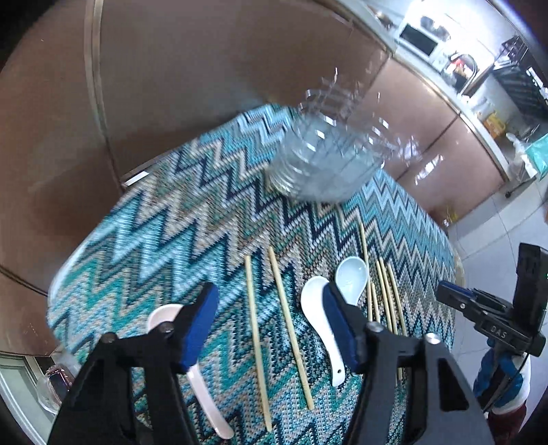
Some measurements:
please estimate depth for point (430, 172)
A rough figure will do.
In camera coordinates, point (430, 172) has a depth of 870 mm.

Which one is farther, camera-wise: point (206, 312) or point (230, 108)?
Out of point (206, 312) and point (230, 108), the one further from the camera is point (230, 108).

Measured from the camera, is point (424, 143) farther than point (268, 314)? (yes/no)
Yes

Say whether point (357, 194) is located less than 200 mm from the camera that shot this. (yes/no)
No

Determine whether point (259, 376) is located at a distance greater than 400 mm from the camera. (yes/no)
No

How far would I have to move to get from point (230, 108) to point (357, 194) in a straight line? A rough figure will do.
Between point (230, 108) and point (357, 194), the distance is 276 mm.

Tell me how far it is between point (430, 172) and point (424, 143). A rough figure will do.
A straight line from point (430, 172) to point (424, 143) would be 161 mm long.

